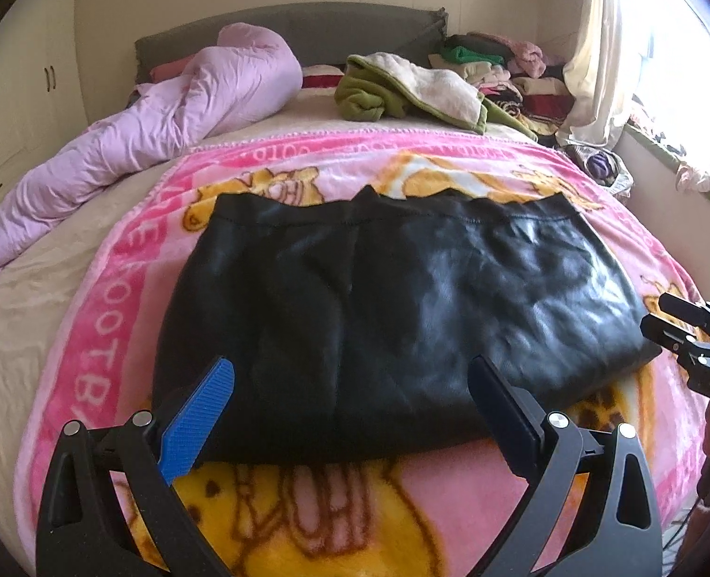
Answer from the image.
I want to know how far the pink cartoon blanket at (331, 511) is from the camera. I need it in inches. Tell me briefly. Answer: Estimated at 5.2 inches.
Which sits in front relative to the camera, the black leather-like garment at (387, 305) or point (342, 428)? Tell me briefly. Answer: Point (342, 428) is closest.
Give the depth of the rumpled lilac duvet at (153, 131) relative to the camera. I need it in inches. Tell me briefly. Answer: It's roughly 19.4 inches from the lens.
Any idea how far the pink cartoon blanket at (331, 511) is from the black leather-like garment at (387, 305)? I need it in inches. Tell me briefly. Answer: Straight line: 5.6 inches.
Camera-wise, point (409, 98) or point (577, 214), which is closer? Tell me briefly. Answer: Point (577, 214), by the look of it.
Of point (411, 183) and point (433, 387), which one is farther from the camera? Tell me briefly. Answer: Point (411, 183), it's more distant.
